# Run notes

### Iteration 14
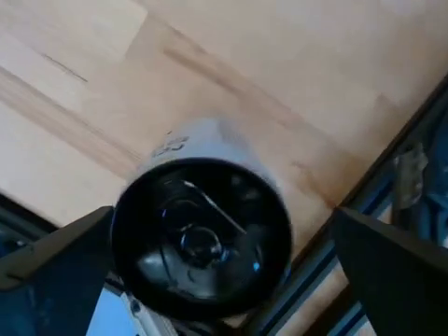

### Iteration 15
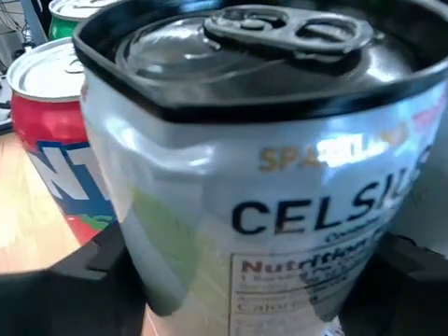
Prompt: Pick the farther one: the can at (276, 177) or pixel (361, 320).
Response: pixel (361, 320)

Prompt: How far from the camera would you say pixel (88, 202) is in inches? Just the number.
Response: 4.6

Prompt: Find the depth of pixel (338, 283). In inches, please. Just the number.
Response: 2.7

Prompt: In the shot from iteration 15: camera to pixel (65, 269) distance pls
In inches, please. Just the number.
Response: 2.4

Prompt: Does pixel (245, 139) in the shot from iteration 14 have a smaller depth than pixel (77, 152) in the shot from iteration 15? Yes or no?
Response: No.

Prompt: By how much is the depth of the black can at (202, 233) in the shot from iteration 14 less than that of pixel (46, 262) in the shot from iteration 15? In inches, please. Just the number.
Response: 9.7

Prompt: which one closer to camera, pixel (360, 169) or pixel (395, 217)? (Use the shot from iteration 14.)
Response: pixel (395, 217)

